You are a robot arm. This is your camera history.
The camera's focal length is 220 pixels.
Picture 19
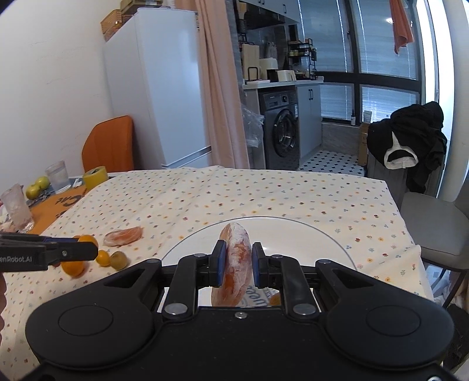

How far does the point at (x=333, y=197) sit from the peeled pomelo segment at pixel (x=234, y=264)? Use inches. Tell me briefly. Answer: That's roughly 11.7 inches.
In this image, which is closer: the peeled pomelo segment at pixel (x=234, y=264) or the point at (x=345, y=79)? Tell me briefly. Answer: The peeled pomelo segment at pixel (x=234, y=264), I think.
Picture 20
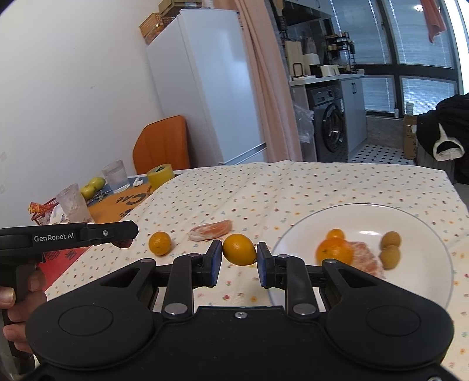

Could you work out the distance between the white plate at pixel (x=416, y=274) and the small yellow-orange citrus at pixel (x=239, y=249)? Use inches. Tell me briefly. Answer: About 8.1 inches, straight-line.
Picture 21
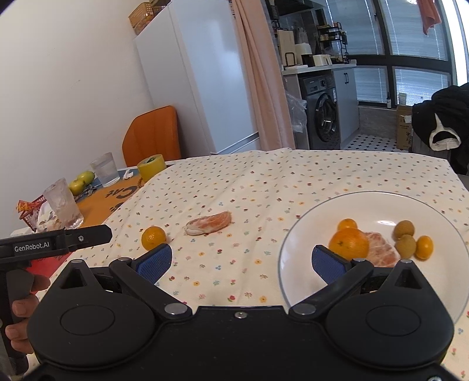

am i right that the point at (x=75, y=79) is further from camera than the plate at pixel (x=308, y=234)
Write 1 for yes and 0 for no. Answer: 1
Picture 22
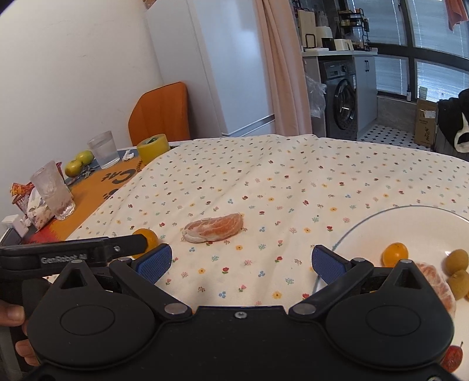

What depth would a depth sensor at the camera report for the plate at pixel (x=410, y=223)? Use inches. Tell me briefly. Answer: The plate at pixel (x=410, y=223) sits about 6.3 inches away.
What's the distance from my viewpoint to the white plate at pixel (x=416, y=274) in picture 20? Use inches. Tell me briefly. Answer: The white plate at pixel (x=416, y=274) in picture 20 sits about 6.7 inches away.
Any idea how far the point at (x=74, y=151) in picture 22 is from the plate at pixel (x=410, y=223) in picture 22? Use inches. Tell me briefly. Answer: Just about 54.6 inches.
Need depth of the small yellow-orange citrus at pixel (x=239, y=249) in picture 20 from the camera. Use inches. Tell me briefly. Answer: Approximately 5.2 inches.
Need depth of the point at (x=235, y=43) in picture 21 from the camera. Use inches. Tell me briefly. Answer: Roughly 38.8 inches.
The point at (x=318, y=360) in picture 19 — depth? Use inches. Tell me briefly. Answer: The camera is 1.4 inches from the point at (x=318, y=360) in picture 19.
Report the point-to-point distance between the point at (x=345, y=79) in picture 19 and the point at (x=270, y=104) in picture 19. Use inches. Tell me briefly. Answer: Roughly 52.0 inches.
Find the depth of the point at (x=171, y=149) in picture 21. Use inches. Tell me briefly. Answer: It's 42.1 inches away.
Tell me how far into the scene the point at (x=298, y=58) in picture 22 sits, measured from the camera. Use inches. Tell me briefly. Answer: That's 39.2 inches.
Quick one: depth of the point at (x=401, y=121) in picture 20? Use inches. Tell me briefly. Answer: It's about 74.3 inches away.
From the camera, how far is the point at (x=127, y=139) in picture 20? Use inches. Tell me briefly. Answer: It's 49.4 inches away.
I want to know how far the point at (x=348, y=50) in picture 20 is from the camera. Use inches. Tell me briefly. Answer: 77.2 inches or so.
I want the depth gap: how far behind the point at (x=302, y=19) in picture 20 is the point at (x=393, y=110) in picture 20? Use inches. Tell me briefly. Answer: It's 14.9 inches deeper.
